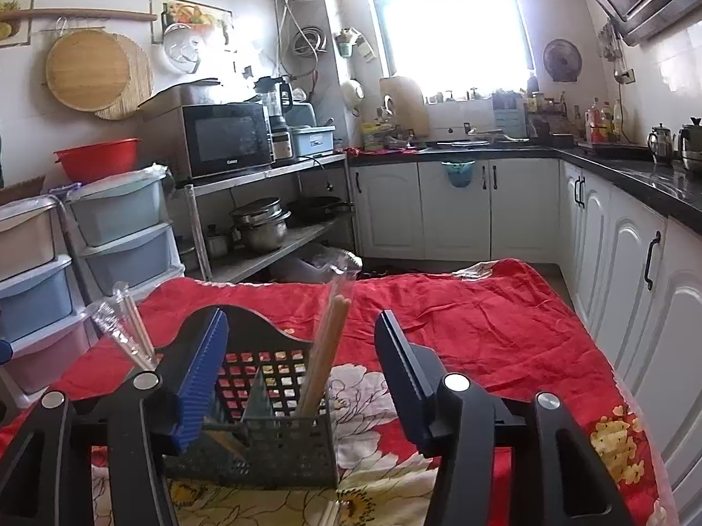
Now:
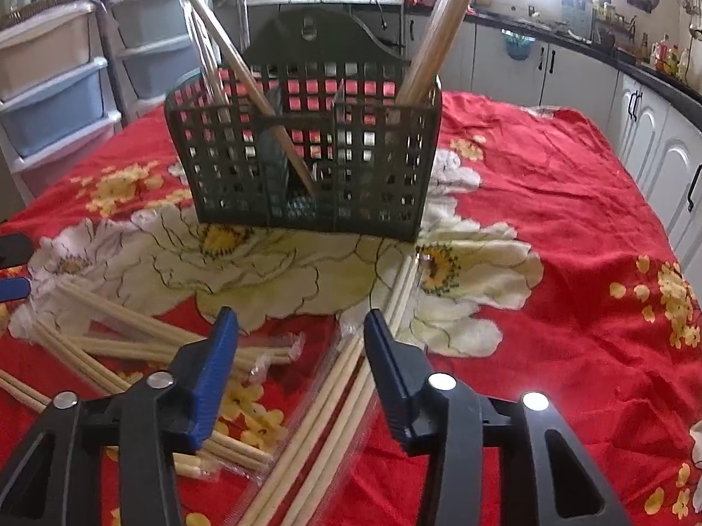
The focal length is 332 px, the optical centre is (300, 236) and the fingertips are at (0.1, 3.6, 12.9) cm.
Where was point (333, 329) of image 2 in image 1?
out of view
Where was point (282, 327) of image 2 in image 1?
out of view
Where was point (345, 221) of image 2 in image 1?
[276, 479]
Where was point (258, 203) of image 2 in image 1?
[206, 467]
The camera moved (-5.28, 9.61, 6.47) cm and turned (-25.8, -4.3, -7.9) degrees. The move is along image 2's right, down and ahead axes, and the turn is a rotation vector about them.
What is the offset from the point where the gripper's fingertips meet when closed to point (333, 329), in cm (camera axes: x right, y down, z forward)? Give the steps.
Same point in image 1: out of view, so can't triangulate
Estimated depth ≈ 18.2 cm
Right of the camera ≈ 1.9 cm
Down from the camera ≈ 5.3 cm
Offset = (right, down, depth) - fingertips = (1.9, 5.3, 18.2) - (0.1, 3.6, 12.9) = (1.8, 1.7, 5.3) cm
Between the fingers? no
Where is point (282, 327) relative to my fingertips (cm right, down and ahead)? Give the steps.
Same point in image 1: out of view, so can't triangulate
Estimated depth ≈ 18.5 cm
Right of the camera ≈ -1.1 cm
Down from the camera ≈ 5.2 cm
Offset = (right, down, depth) - fingertips = (-1.1, 5.2, 18.5) - (0.1, 3.6, 12.9) = (-1.2, 1.6, 5.6) cm
Between the fingers? no
